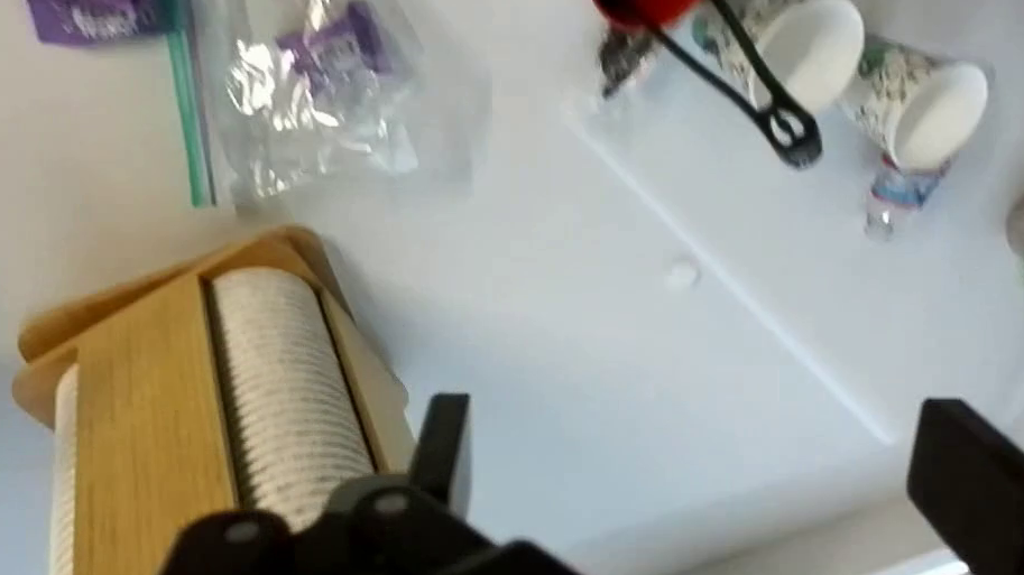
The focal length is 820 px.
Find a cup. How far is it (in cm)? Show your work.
Location: (914, 101)
Opposite edges: (896, 165), (928, 55)
Span in pixels = sqrt((928 - 896)^2 + (165 - 55)^2) = 115 px
Physical span ≈ 8.8 cm
Distance = focal length * physical span / span in pixels = 820 * 8.8 / 115 = 62.7 cm
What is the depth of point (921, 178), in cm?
77.7
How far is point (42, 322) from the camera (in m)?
0.569
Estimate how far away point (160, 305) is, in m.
0.557
